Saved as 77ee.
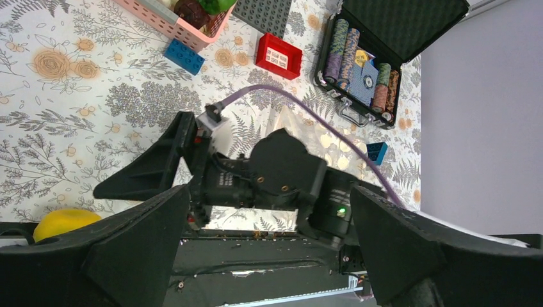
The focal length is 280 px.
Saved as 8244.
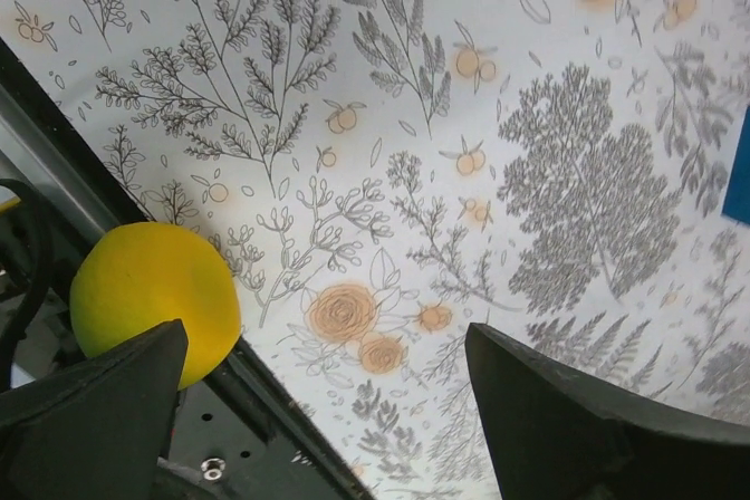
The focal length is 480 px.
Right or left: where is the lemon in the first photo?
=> Left.
